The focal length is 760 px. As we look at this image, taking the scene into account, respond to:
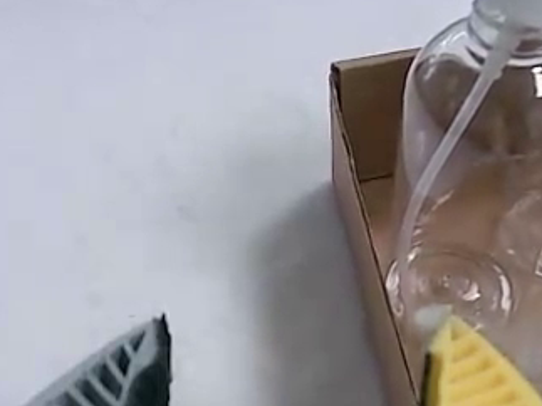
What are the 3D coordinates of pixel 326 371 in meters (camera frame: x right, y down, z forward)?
(0.016, 0.049, 0.222)

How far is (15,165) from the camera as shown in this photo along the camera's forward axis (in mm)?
285

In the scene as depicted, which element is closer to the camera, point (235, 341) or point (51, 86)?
point (235, 341)

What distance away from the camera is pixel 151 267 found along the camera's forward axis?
0.249 metres

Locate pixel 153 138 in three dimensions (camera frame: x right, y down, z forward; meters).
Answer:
(-0.045, -0.025, 0.291)

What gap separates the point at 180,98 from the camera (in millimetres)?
306

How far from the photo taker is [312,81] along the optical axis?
1.009 feet

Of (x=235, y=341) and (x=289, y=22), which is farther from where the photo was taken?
(x=289, y=22)

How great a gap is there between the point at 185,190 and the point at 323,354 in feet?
0.270

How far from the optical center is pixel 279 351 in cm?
22.7

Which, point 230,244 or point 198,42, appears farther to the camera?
point 198,42

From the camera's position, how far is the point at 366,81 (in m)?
0.239

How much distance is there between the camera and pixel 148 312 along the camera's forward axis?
0.238 metres

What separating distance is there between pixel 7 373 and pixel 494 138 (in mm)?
155

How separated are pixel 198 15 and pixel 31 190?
0.117 metres

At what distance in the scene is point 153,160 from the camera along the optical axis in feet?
0.928

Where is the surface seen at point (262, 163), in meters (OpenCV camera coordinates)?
(-0.003, -0.014, 0.279)

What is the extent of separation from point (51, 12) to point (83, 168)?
106 mm

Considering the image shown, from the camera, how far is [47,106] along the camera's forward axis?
30.7 centimetres

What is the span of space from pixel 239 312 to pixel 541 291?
3.72 inches

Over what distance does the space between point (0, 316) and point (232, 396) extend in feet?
0.268
